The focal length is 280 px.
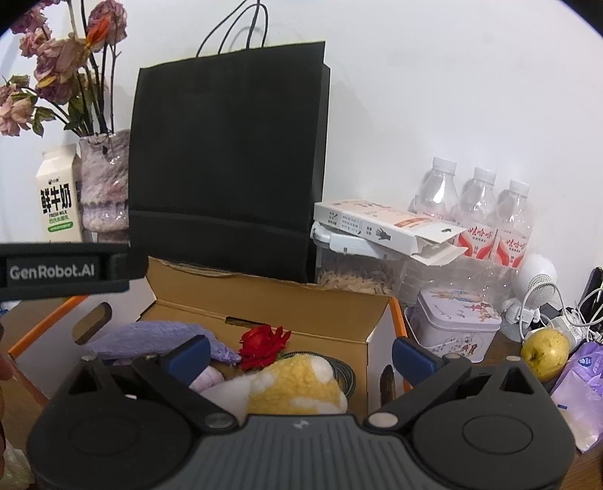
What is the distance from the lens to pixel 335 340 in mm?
326

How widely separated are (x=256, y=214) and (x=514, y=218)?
0.35 metres

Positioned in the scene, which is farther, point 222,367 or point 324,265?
point 324,265

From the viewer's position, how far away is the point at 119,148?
11.72 inches

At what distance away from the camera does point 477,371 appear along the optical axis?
7.6 cm

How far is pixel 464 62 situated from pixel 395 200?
243mm

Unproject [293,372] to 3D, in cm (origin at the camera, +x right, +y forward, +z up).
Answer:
(-0.5, 16.5, -6.2)

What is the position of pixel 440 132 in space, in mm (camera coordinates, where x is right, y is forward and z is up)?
(189, 315, 191)

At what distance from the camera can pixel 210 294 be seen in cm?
33.3

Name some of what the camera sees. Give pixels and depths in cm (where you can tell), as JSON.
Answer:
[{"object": "small white fan", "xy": [535, 283], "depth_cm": 29.8}, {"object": "open cardboard box", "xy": [298, 320], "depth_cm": 32.6}, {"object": "yellow-and-white plush toy", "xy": [298, 388], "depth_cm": 15.2}, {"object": "decorated tin", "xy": [456, 320], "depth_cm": 27.4}, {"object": "clear food container", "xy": [358, 271]}, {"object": "flat white carton", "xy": [388, 230], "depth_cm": 25.9}]

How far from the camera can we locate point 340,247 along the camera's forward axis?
29.1 cm

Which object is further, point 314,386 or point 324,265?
point 324,265

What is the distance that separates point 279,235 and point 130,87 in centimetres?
41.6

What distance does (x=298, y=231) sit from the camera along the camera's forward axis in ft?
0.95

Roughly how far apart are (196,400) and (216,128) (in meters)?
0.28

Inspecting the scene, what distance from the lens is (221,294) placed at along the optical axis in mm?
330

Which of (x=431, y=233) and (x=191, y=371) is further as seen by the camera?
(x=431, y=233)

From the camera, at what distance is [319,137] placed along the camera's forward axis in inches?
10.22
